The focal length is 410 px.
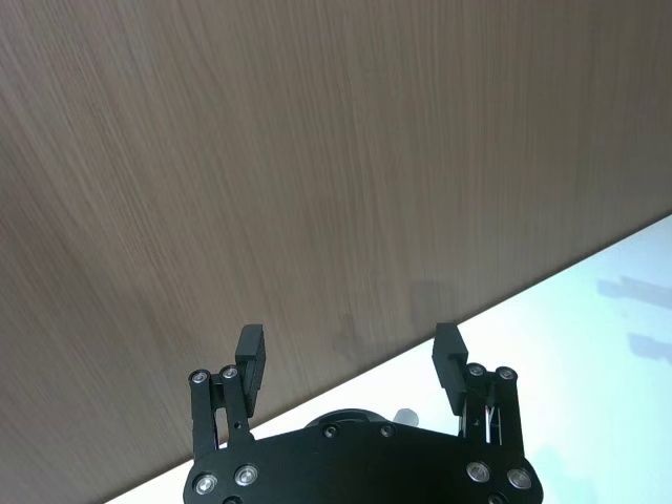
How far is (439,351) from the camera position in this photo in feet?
0.56

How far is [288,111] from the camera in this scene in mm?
311

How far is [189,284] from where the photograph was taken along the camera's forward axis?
1.065ft

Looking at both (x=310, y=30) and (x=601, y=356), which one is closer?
(x=310, y=30)

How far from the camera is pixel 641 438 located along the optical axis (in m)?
0.32

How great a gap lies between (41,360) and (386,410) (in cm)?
28.7

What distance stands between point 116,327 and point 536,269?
1.540 ft

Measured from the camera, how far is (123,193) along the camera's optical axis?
281 mm

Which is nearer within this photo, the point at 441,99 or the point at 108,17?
the point at 108,17

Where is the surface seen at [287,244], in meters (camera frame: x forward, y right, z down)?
(0.350, -0.041, -0.009)

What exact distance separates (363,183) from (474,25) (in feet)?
0.55

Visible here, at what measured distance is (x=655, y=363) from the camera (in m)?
0.39

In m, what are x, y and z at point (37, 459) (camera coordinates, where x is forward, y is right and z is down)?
(0.320, -0.233, 0.161)

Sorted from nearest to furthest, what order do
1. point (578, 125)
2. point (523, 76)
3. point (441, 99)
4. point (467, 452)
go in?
point (467, 452), point (441, 99), point (523, 76), point (578, 125)

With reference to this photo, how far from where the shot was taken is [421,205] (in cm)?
40.0

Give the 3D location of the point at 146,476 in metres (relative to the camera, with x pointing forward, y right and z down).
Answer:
(0.370, -0.171, 0.201)

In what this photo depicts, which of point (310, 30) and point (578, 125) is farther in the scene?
point (578, 125)

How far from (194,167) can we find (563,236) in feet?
1.48

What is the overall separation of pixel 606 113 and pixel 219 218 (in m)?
0.45

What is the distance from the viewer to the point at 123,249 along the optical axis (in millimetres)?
294

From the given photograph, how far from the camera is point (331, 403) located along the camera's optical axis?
41.0 centimetres

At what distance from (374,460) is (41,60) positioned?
277 mm

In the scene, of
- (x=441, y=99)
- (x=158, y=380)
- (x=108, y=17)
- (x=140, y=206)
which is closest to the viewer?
(x=108, y=17)
